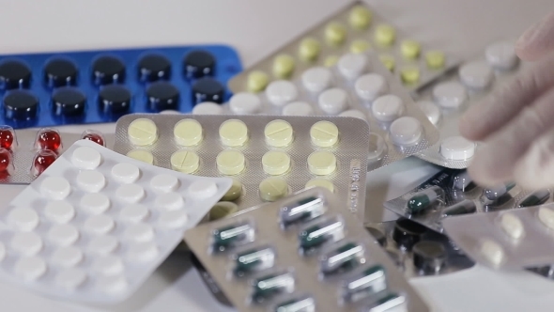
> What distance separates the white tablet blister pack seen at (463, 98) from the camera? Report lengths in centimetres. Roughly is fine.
48 centimetres
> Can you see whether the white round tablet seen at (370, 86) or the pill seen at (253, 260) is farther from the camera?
The white round tablet
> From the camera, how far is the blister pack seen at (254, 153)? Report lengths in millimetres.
435 millimetres
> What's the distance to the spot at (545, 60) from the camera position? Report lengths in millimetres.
428 millimetres
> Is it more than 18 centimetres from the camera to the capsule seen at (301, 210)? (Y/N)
Y
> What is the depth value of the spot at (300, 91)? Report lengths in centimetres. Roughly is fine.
48 centimetres
